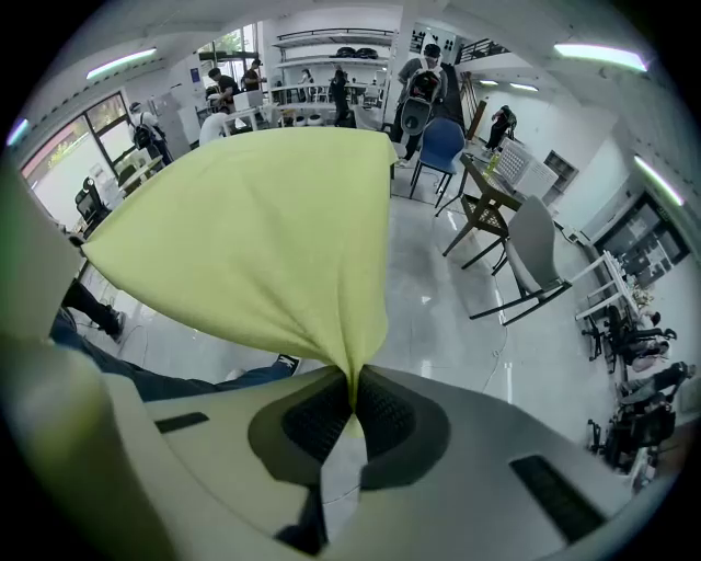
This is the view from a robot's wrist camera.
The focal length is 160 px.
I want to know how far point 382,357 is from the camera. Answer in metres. 1.047 metres
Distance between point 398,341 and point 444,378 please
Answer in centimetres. 43.6 centimetres
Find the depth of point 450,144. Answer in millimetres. 1456 millimetres
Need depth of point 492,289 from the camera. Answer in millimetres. 1389 millimetres
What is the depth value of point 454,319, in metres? 1.218 metres
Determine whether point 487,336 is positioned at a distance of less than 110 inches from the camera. yes
